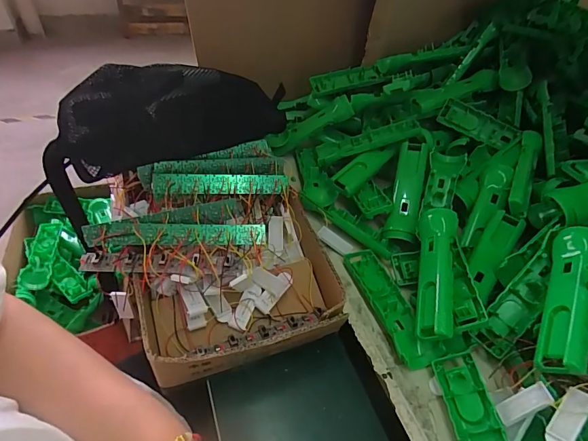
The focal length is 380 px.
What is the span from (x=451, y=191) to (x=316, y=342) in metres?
0.28

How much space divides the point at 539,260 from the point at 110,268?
46.0cm

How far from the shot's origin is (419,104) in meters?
0.59

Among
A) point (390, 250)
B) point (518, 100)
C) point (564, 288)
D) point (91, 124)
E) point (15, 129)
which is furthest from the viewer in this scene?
point (15, 129)

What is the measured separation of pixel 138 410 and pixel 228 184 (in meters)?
0.29

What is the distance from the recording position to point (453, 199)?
533 millimetres

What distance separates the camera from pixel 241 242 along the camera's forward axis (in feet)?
1.44

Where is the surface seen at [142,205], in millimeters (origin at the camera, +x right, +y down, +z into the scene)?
(-186, -19, 473)

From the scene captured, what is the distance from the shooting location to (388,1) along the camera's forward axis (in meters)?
0.56

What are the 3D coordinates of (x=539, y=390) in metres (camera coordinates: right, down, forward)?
(0.222, 0.154, 0.348)

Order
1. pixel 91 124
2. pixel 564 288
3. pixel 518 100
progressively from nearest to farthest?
1. pixel 564 288
2. pixel 91 124
3. pixel 518 100

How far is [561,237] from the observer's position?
406 millimetres

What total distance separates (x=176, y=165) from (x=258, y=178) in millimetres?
101

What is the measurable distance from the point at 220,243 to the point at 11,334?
213 millimetres

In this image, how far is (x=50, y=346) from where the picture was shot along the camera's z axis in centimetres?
26.3

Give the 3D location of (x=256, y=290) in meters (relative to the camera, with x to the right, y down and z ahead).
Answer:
(-0.044, 0.082, 0.450)

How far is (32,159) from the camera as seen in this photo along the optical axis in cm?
131.7

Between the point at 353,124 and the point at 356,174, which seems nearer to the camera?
the point at 356,174

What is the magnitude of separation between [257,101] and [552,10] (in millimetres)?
428

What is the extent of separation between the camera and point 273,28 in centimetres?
95.5

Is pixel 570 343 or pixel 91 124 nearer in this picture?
pixel 570 343

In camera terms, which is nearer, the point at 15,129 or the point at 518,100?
the point at 518,100

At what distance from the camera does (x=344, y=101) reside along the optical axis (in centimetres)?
60.2
